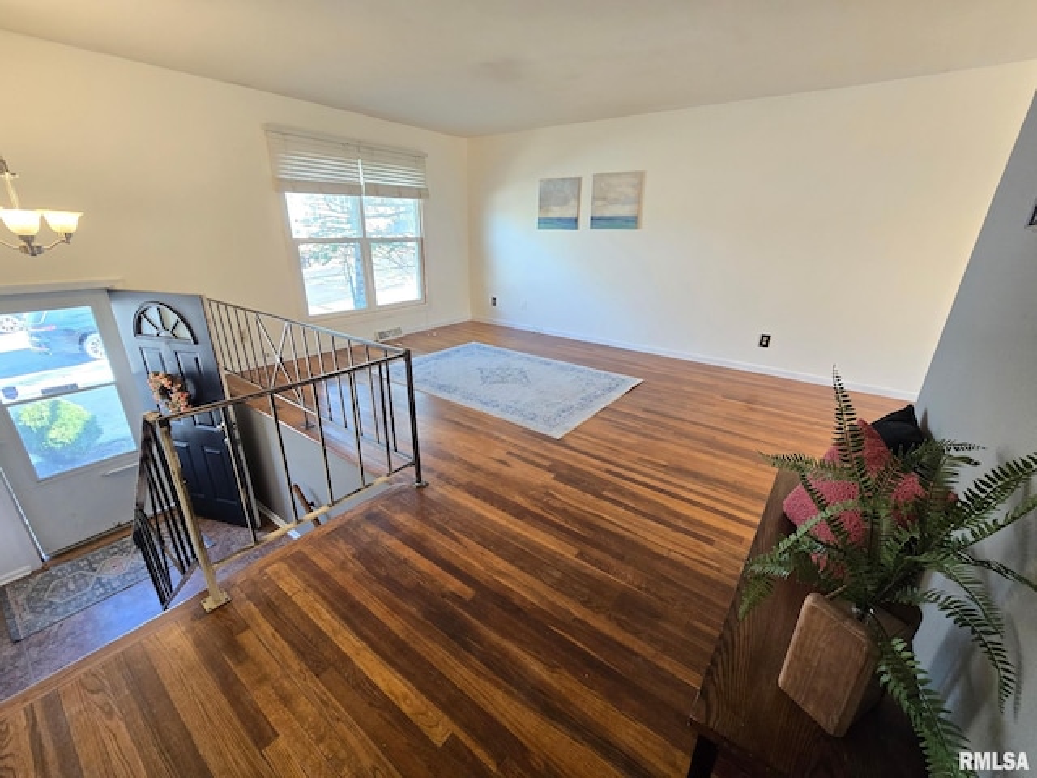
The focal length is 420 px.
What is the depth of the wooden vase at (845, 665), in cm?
75.9
